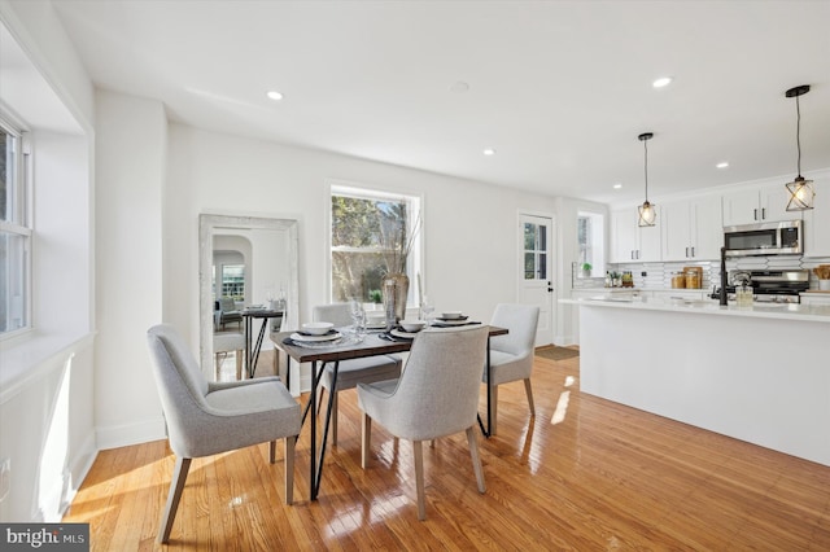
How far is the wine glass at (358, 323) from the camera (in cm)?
232.2
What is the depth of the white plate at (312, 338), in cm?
204.1
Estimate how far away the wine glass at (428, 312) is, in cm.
265.8
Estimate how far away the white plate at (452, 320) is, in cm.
258.2
